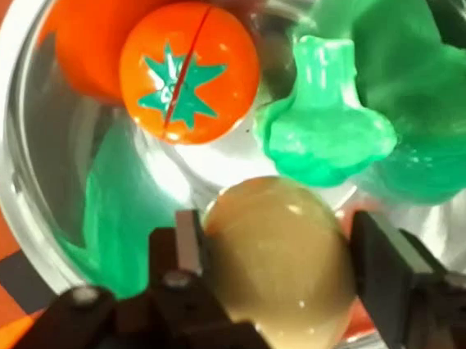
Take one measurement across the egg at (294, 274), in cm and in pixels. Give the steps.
Real size ≈ 4.8 cm
Edges: (213, 201), (347, 322)
Size in the image = √((347 − 213)² + (322 − 201)²) = 181 px
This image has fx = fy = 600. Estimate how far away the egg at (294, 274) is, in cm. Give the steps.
Distance = focal length × real size / size in the image = 600 × 4.8 / 181 = 15.9 cm
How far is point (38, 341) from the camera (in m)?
0.106
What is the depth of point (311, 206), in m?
0.163
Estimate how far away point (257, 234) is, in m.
0.155
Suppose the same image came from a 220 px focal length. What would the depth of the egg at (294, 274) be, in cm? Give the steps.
Distance = focal length × real size / size in the image = 220 × 4.8 / 181 = 5.8 cm
